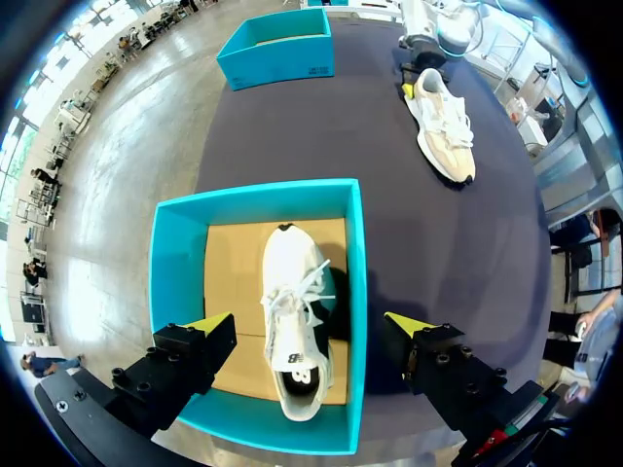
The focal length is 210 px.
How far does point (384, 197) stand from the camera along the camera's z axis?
0.361 metres

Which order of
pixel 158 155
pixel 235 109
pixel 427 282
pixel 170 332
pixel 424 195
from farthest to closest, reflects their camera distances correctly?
pixel 158 155 → pixel 235 109 → pixel 424 195 → pixel 427 282 → pixel 170 332

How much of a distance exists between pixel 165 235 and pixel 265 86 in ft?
1.572

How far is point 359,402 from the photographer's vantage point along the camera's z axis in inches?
6.98

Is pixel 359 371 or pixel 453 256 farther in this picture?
pixel 453 256

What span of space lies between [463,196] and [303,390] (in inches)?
18.77

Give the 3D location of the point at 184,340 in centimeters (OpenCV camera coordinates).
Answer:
(-5.0, 4.1, 6.4)

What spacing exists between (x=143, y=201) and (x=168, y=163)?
431 mm

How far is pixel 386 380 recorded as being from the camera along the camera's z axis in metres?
0.296

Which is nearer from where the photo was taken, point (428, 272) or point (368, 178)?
point (428, 272)

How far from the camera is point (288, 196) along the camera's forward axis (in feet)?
0.849

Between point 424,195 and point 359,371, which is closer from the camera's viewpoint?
point 359,371

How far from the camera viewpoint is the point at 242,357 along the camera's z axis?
1.096 feet

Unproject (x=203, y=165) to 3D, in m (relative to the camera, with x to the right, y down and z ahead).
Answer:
(-0.253, -0.174, 0.425)

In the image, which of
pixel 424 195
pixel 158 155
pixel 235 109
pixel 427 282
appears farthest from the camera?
pixel 158 155

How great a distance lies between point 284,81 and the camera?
0.454 meters

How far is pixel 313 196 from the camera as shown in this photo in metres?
0.260

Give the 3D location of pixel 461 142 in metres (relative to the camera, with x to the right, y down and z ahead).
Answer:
(0.293, -0.185, 0.284)

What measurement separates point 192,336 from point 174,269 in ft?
0.927

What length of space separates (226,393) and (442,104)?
0.740 meters

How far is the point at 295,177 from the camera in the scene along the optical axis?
0.388 meters

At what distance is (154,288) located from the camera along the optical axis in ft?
0.786

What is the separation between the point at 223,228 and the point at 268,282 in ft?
0.571
